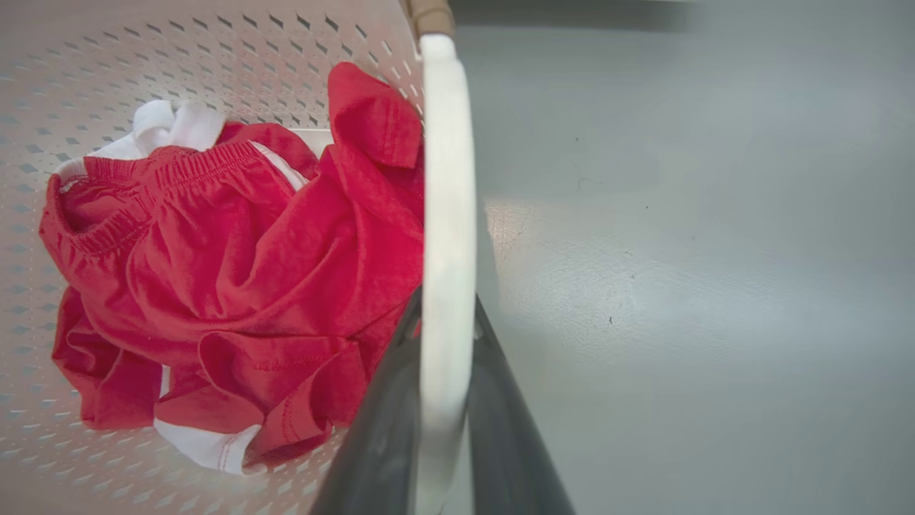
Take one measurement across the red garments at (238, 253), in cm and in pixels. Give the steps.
Real span ≈ 20.4 cm
Edge pixels: (224, 122), (261, 464)
Span in the image = √((261 − 224)² + (464 − 122)²) = 344 px
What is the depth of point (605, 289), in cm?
22.5
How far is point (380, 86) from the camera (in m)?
0.166
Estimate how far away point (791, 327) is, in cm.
20.7
